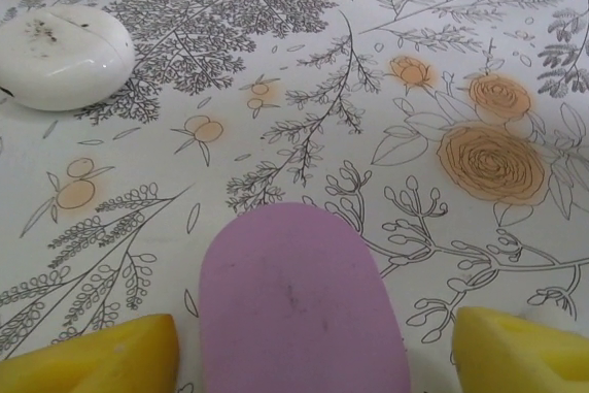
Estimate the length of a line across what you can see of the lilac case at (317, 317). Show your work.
Physical span ≈ 4.0 cm
Endpoints: (200, 317), (394, 317)
Apparent span = 394 − 200 = 194 px
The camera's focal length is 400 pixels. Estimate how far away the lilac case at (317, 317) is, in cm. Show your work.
Distance from the camera = focal length × physical span / apparent span = 400 × 4.0 / 194 = 8.2 cm
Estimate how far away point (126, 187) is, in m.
0.129
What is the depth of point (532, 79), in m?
0.180
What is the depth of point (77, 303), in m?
0.105
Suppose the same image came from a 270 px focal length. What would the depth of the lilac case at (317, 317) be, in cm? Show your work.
Distance from the camera = focal length × physical span / apparent span = 270 × 4.0 / 194 = 5.6 cm
